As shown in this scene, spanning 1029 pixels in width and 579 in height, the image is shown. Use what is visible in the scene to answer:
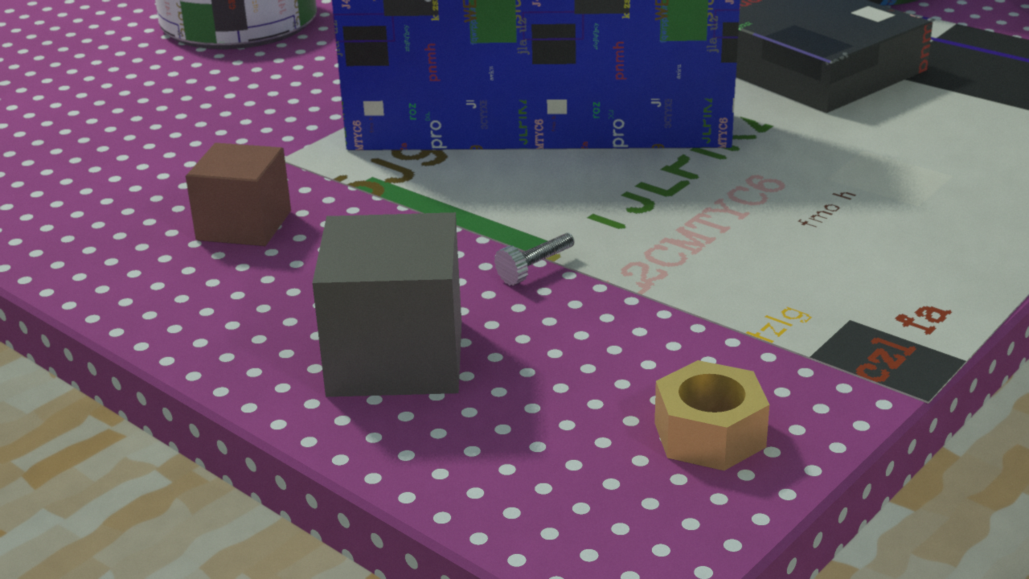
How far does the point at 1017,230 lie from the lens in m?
0.57

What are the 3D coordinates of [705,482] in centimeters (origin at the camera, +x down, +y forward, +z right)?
(5.9, 44.8, 5.9)

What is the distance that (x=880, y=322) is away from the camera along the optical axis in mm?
521

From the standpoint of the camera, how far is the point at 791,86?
2.240ft

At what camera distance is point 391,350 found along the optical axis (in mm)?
483

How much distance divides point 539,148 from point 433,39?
0.07 m

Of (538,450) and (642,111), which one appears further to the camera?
(642,111)

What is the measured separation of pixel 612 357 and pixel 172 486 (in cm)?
137.1

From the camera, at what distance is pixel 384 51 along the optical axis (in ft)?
2.06

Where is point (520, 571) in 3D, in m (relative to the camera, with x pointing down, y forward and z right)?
(0.081, 0.416, 0.002)

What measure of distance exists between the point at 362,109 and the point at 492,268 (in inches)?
4.79

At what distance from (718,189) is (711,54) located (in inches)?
2.33

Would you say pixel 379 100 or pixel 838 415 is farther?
pixel 379 100

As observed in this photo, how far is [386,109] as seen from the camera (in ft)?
2.10

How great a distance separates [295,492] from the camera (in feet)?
1.54

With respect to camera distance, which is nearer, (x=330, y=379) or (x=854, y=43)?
(x=330, y=379)

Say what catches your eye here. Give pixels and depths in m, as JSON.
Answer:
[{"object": "box", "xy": [829, 48], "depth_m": 0.672}, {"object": "nut", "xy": [707, 429], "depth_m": 0.447}]

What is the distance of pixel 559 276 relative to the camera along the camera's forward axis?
1.824 feet
